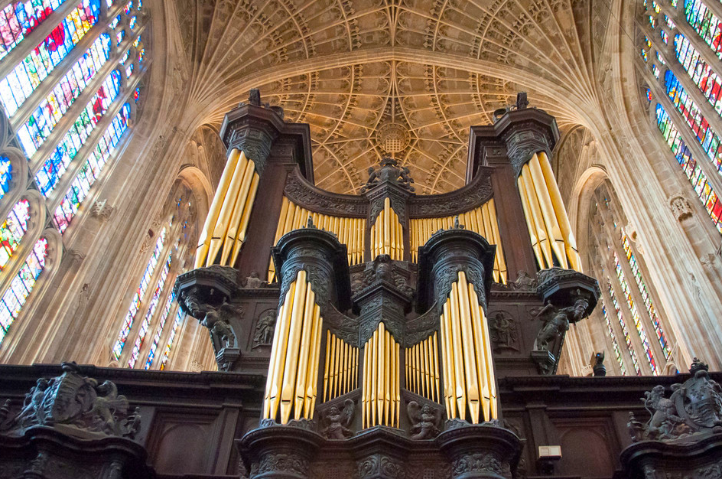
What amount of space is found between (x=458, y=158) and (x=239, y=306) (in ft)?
67.5

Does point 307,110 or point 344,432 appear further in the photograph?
point 307,110

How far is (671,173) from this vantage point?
17.5 meters

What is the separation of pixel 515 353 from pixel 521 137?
526 cm

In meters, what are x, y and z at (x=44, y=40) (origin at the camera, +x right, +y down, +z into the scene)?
(-7.14, -4.48, 14.91)

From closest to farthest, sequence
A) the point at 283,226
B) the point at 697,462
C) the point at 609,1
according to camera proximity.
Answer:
the point at 697,462 → the point at 283,226 → the point at 609,1

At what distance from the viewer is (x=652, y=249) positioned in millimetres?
16992

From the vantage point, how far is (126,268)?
680 inches

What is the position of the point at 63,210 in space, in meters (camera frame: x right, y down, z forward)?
(-7.23, -0.70, 16.03)

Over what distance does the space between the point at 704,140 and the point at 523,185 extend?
7838 mm

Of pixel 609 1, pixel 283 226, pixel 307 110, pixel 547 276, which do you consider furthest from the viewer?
pixel 307 110

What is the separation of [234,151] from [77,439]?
6.74m

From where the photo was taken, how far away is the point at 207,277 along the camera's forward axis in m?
9.23

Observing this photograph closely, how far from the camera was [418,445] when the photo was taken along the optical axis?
250 inches

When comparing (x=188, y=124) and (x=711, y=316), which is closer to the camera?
(x=711, y=316)

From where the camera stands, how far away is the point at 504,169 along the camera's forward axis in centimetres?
1227

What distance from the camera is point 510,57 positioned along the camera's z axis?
948 inches

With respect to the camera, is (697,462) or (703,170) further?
(703,170)

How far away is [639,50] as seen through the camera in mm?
19807

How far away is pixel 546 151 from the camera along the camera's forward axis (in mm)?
12350

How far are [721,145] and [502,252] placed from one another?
28.3 ft

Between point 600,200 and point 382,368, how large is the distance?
19119mm

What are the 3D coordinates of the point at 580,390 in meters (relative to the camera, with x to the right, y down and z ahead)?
(2.71, 1.87, 7.92)
